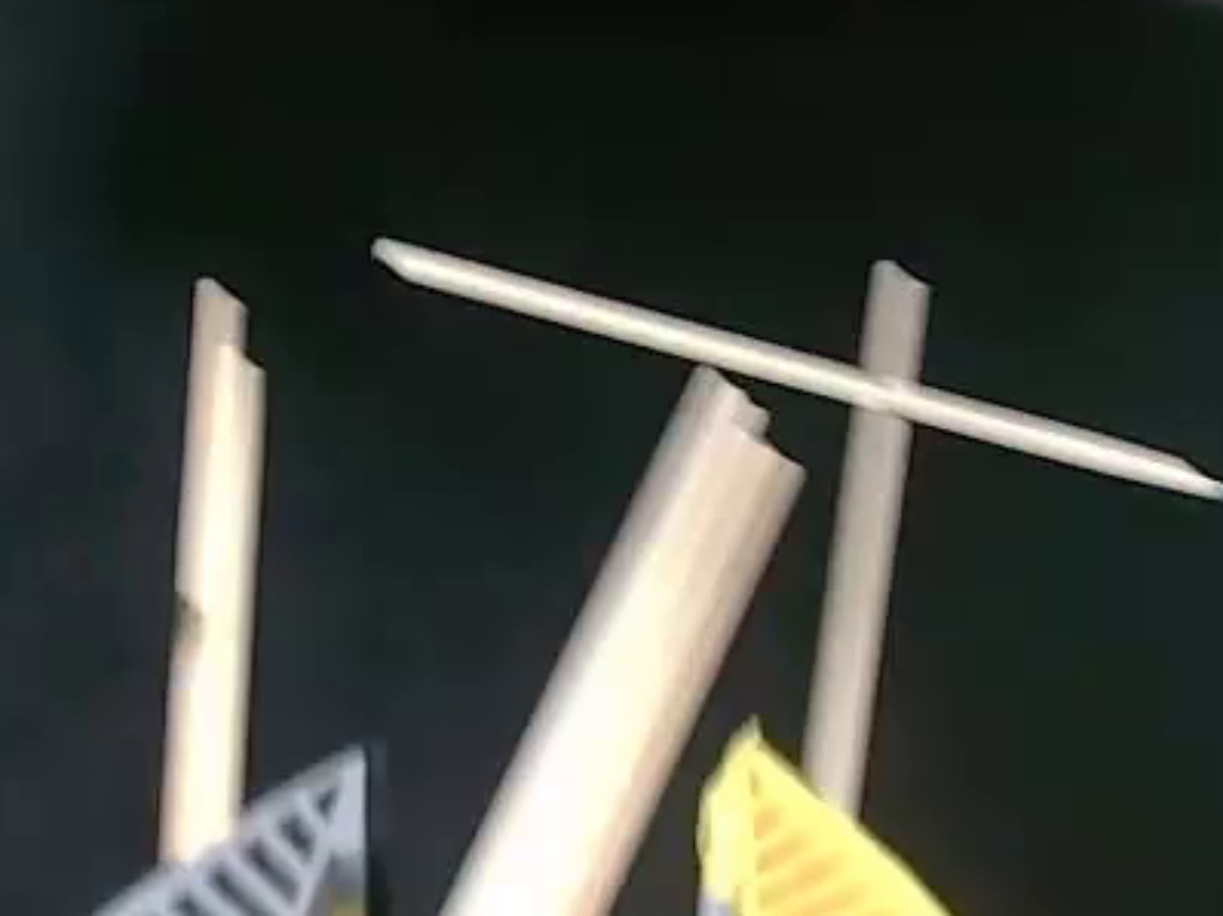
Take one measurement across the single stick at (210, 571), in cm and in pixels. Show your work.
Real size ≈ 1.7 cm
Opposite edges: (177, 569), (256, 574)
Apparent size = sqrt((256 - 177)^2 + (574 - 569)^2) = 79 px
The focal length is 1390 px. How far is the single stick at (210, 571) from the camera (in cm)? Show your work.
Distance from the camera = focal length * real size / apparent size = 1390 * 1.7 / 79 = 29.9 cm
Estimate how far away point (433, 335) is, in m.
0.335
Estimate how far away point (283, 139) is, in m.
0.354
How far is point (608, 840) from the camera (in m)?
0.292
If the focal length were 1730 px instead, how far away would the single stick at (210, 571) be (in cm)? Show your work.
Distance from the camera = focal length * real size / apparent size = 1730 * 1.7 / 79 = 37.2 cm
